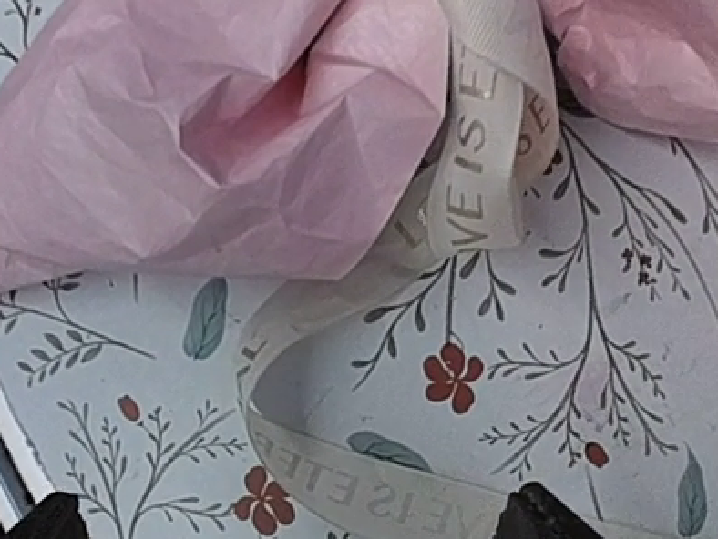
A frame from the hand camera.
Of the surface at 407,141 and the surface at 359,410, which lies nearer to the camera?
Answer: The surface at 407,141
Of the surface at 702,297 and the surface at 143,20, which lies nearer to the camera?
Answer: The surface at 143,20
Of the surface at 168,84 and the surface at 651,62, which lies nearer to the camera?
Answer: The surface at 168,84
